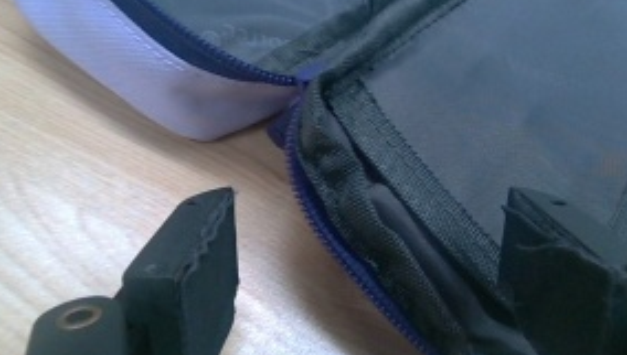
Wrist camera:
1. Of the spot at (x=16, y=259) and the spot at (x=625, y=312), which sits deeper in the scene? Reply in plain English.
The spot at (x=16, y=259), it's more distant.
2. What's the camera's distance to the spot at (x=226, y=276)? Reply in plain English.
It's about 0.088 metres away.
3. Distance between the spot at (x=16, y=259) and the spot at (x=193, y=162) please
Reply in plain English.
I'd say 0.052 metres.
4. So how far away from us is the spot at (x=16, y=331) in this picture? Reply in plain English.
The depth is 0.114 metres.
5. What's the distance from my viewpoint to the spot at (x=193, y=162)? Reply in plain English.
It's about 0.147 metres away.
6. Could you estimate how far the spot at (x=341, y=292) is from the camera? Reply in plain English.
That's 0.130 metres.
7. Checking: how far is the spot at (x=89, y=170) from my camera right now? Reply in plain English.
The depth is 0.140 metres.
